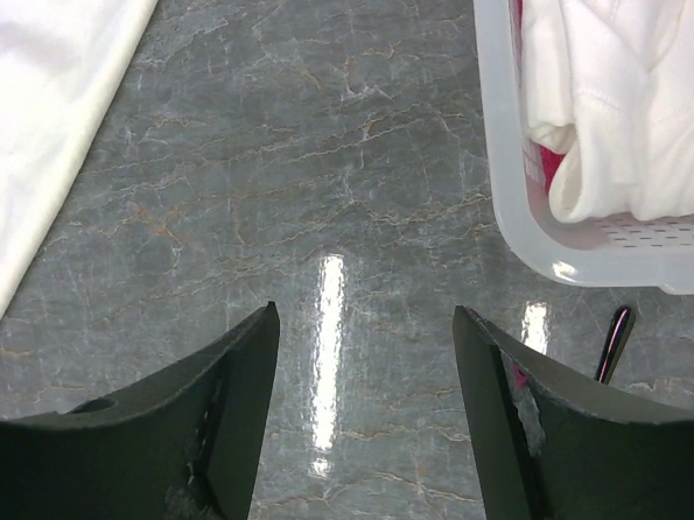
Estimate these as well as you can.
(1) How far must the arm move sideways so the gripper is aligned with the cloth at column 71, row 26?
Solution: 24.2 cm to the left
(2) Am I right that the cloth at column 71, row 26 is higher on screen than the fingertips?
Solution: yes
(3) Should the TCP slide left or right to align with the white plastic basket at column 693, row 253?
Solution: right
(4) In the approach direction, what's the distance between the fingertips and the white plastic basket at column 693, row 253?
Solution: 3.2 cm
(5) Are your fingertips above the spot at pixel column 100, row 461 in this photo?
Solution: yes
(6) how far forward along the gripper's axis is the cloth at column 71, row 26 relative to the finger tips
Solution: 30.3 cm
